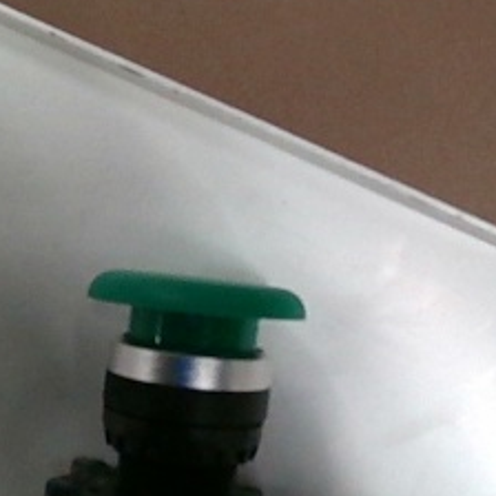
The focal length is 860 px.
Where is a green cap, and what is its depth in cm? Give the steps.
Position in the image: (184, 315)
Edges: (190, 354), (199, 279)
Apparent size = sqrt((199 - 190)^2 + (354 - 279)^2) = 76 px
Real size: about 1.4 cm
Depth = focal length * real size / apparent size = 860 * 1.4 / 76 = 15.8 cm
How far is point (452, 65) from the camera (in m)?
0.249
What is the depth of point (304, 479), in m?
0.177
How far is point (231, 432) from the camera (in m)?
0.150
